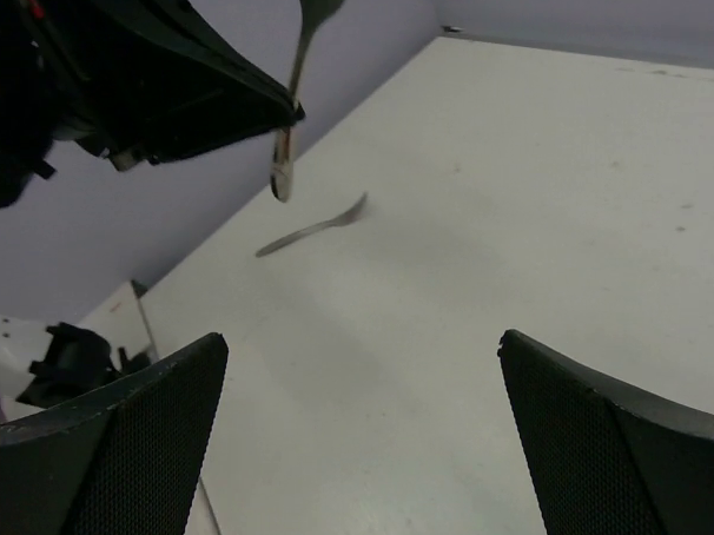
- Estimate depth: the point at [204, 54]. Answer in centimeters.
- 21.1 cm.
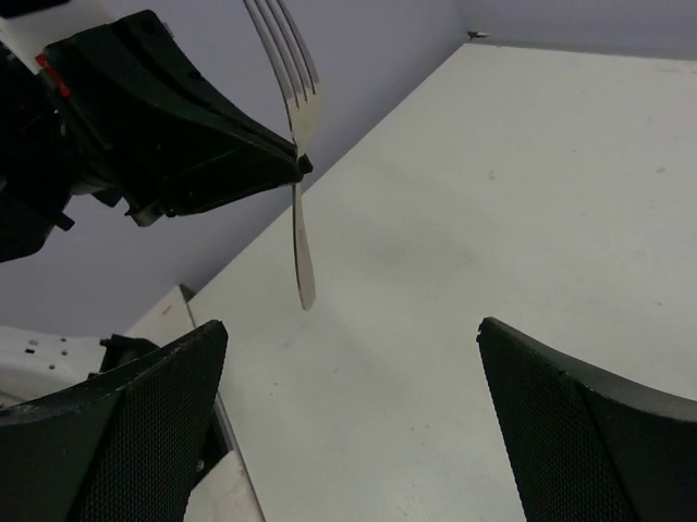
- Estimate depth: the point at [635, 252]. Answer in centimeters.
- 39.4 cm.
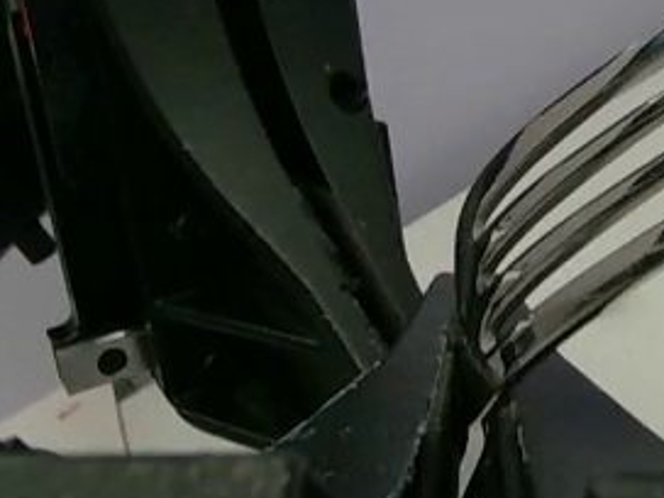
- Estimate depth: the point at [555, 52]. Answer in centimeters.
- 86.9 cm.
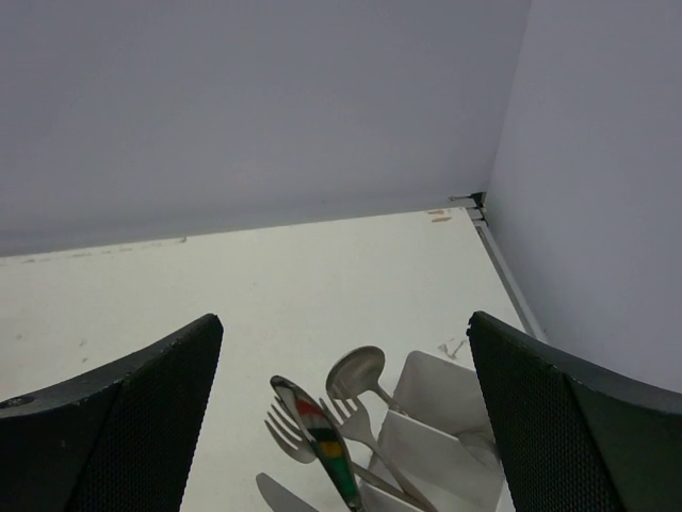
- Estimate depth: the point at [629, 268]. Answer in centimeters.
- 39.1 cm.
